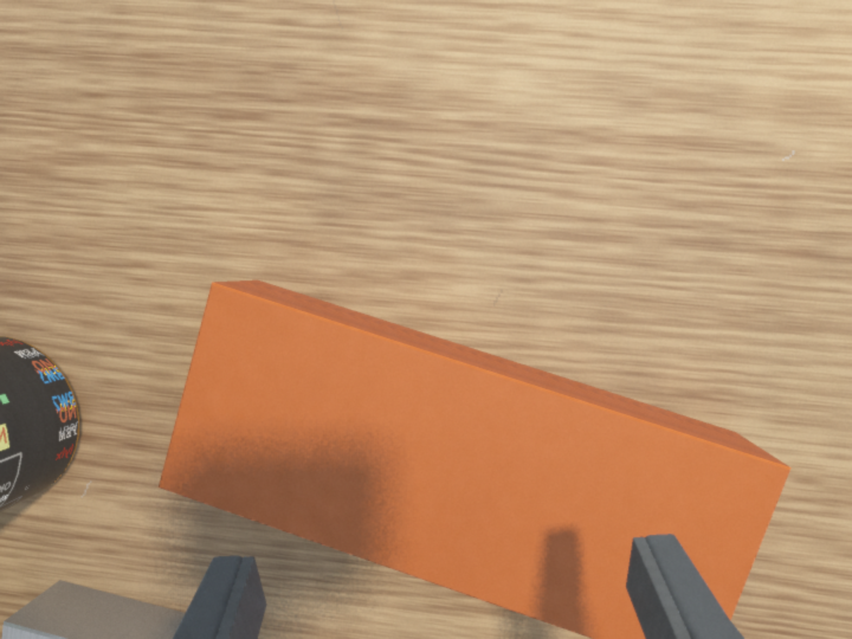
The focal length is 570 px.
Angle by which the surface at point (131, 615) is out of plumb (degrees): 0
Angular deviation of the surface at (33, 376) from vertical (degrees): 0
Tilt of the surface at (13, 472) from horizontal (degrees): 90
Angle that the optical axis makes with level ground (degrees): 82
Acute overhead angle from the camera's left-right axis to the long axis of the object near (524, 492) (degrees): 17
